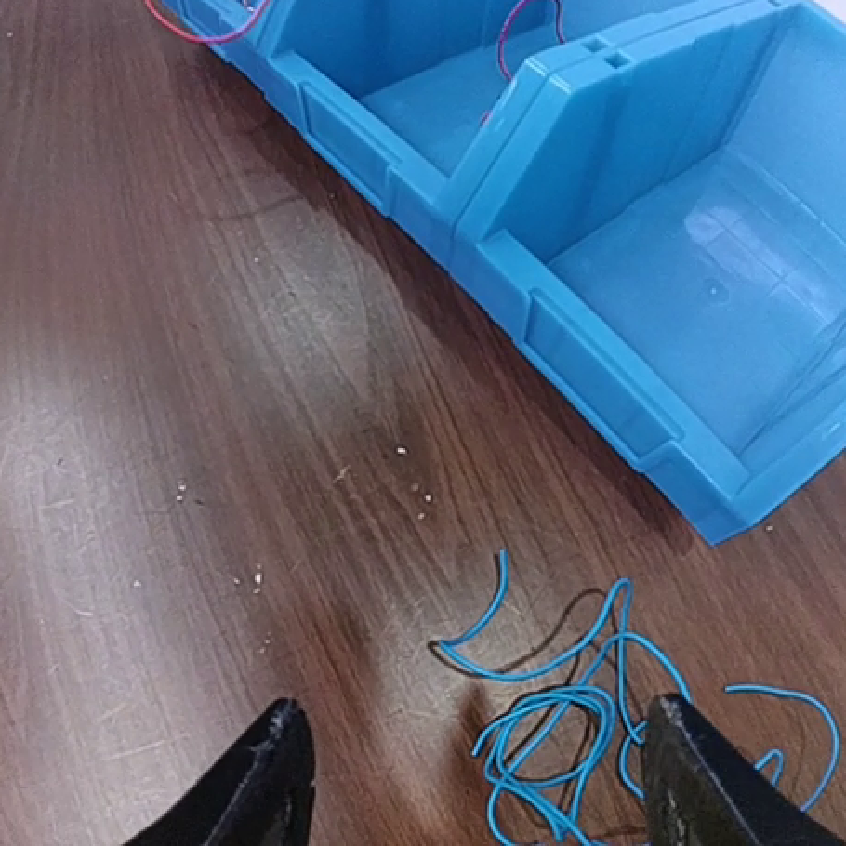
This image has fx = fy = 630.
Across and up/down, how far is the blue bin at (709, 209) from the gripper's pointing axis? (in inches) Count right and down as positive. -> [5.1, -2.1]
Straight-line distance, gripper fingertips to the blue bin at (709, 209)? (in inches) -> 12.2
